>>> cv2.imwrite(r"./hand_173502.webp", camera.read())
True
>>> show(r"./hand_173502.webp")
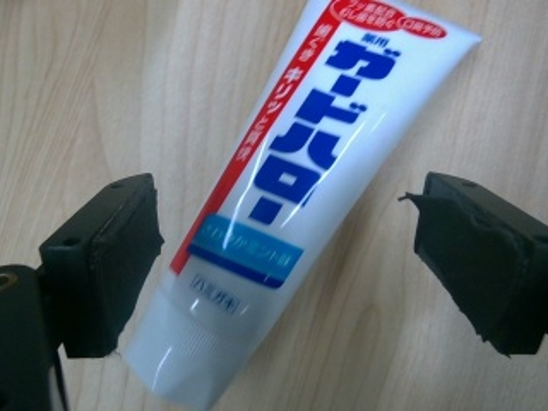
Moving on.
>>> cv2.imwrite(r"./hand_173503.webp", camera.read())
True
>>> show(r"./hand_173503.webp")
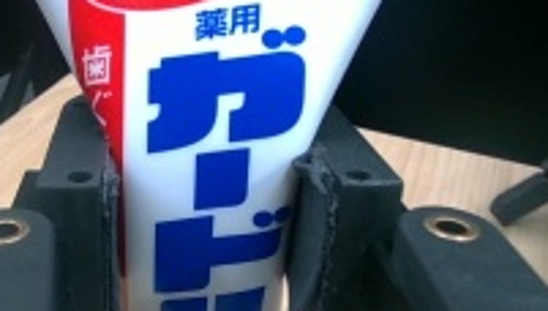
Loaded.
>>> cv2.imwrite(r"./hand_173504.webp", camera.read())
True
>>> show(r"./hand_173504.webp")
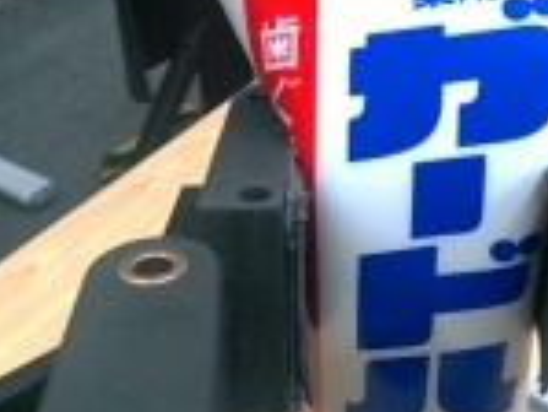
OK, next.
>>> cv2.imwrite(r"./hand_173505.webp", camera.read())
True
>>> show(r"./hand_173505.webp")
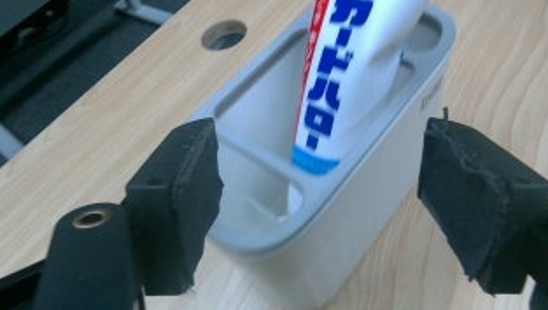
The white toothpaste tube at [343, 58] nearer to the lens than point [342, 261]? yes
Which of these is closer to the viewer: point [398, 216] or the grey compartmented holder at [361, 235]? grey compartmented holder at [361, 235]
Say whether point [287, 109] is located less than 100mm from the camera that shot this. no
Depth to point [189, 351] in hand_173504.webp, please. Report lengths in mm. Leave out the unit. 66
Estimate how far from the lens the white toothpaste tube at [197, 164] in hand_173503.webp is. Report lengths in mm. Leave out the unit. 88
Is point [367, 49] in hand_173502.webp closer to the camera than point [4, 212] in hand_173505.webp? yes
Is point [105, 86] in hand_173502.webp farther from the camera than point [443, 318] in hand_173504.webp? yes
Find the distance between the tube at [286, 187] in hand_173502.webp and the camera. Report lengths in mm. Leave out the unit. 112
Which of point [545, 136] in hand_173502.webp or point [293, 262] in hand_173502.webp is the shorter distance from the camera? point [293, 262] in hand_173502.webp
